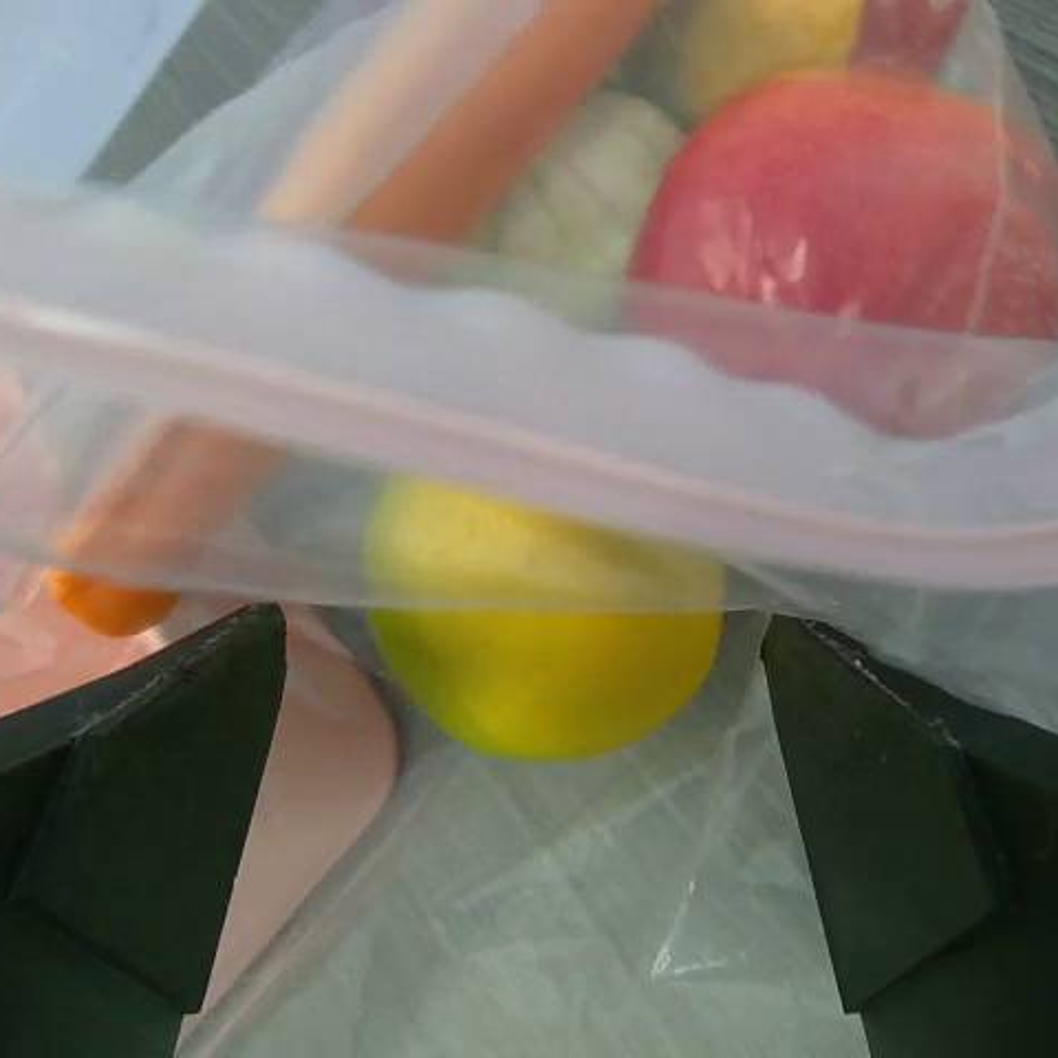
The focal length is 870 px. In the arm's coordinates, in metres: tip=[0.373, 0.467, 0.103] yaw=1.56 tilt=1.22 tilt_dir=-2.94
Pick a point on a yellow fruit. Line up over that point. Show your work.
Yellow fruit: at (545, 631)
Going straight down, the gripper lands at: (520, 631)
Offset right in the image ≈ 0.004 m
Offset up in the image ≈ -0.001 m
Image right, in the arm's axes = (cos(yaw), sin(yaw)) = (cos(1.56), sin(1.56)) = (0.011, 1.000)
Image up, in the arm's axes = (-sin(yaw), cos(yaw)) = (-1.000, 0.011)
Move = offset right · image right + offset up · image up = 0.004 · (0.011, 1.000) + (-0.001) · (-1.000, 0.011) = (0.001, 0.004) m
Goal = tip + move = (0.373, 0.467) + (0.001, 0.004) = (0.374, 0.471) m
Length of the move = √(0.001² + 0.004²) = 0.004 m
Lined up before the move (within 0.02 m)? 0.004 < 0.02, so yes
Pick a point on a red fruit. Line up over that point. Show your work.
Red fruit: at (854, 223)
Going straight down, the gripper lands at: (520, 631)
Offset right in the image ≈ 0.061 m
Offset up in the image ≈ 0.058 m
Image right, in the arm's axes = (cos(yaw), sin(yaw)) = (cos(1.56), sin(1.56)) = (0.011, 1.000)
Image up, in the arm's axes = (-sin(yaw), cos(yaw)) = (-1.000, 0.011)
Move = offset right · image right + offset up · image up = 0.061 · (0.011, 1.000) + 0.058 · (-1.000, 0.011) = (-0.057, 0.062) m
Goal = tip + move = (0.373, 0.467) + (-0.057, 0.062) = (0.316, 0.529) m
Length of the move = √((-0.057)² + 0.062²) = 0.084 m
Lined up before the move (within 0.02 m)? 0.084 ≥ 0.02, so no
